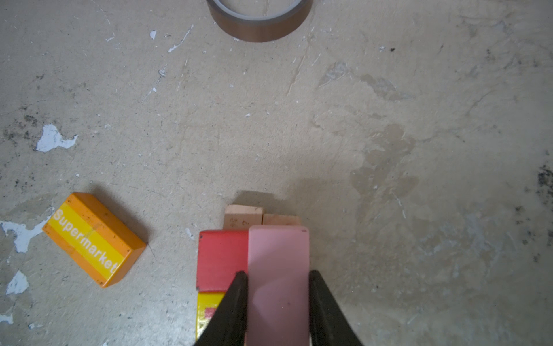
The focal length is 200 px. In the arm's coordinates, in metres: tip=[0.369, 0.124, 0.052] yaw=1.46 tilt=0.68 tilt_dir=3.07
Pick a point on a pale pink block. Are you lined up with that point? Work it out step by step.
Pale pink block: at (278, 257)
Where the gripper would land if lowered vertically: (273, 283)
Offset right in the image: about 0.003 m
Offset up in the image: about 0.012 m
Image right, in the arm's axes = (cos(yaw), sin(yaw)) = (cos(1.46), sin(1.46)) = (0.111, 0.994)
Image up, in the arm's axes = (-sin(yaw), cos(yaw)) = (-0.994, 0.111)
Move = offset right * image right + offset up * image up = 0.003 * (0.111, 0.994) + 0.012 * (-0.994, 0.111) = (-0.012, 0.004) m
New position = tip + move = (0.369, 0.124) + (-0.012, 0.004) = (0.357, 0.128) m
Distance to move = sqrt((-0.012)^2 + 0.004^2) = 0.013 m
Lined up (within 0.02 m)? 0.013 < 0.02, so yes
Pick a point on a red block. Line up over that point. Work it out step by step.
Red block: at (221, 257)
Where the gripper would land if lowered vertically: (273, 283)
Offset right in the image: about -0.029 m
Offset up in the image: about 0.009 m
Image right, in the arm's axes = (cos(yaw), sin(yaw)) = (cos(1.46), sin(1.46)) = (0.111, 0.994)
Image up, in the arm's axes = (-sin(yaw), cos(yaw)) = (-0.994, 0.111)
Move = offset right * image right + offset up * image up = -0.029 * (0.111, 0.994) + 0.009 * (-0.994, 0.111) = (-0.012, -0.028) m
New position = tip + move = (0.369, 0.124) + (-0.012, -0.028) = (0.357, 0.096) m
Distance to move = sqrt((-0.012)^2 + (-0.028)^2) = 0.030 m
Already lined up (within 0.02 m)? 0.030 >= 0.02, so no
